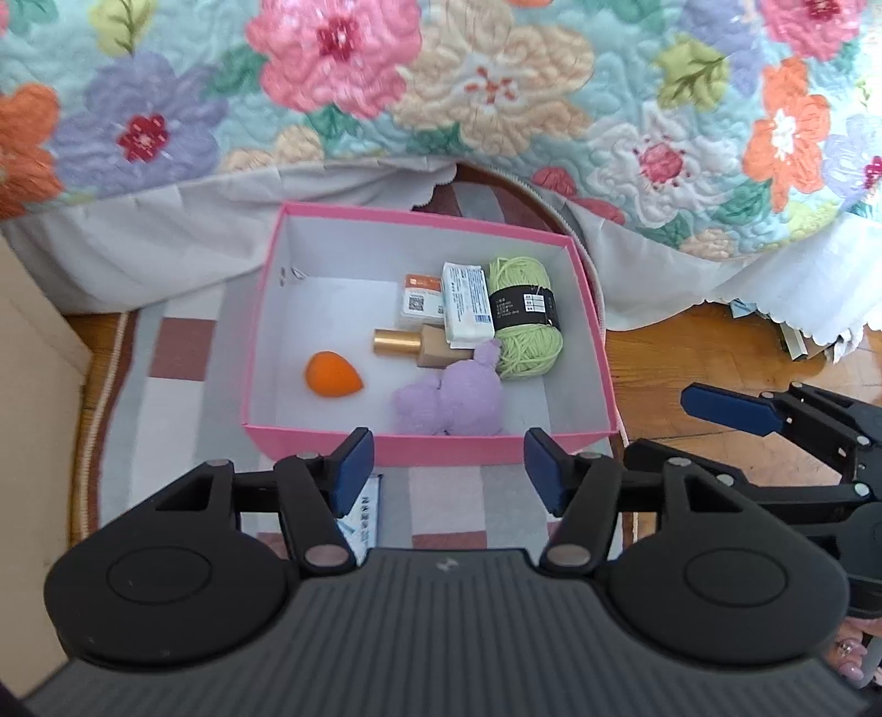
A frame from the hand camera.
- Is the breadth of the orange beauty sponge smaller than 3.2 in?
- Yep
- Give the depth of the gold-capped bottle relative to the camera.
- Approx. 15.5 in
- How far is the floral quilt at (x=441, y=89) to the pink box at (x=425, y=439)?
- Approx. 10.5 in
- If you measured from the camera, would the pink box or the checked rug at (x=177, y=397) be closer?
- The pink box
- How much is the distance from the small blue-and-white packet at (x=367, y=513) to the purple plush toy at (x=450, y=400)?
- Approx. 4.8 in
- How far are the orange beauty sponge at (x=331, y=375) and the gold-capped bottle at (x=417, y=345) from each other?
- Approx. 3.5 in
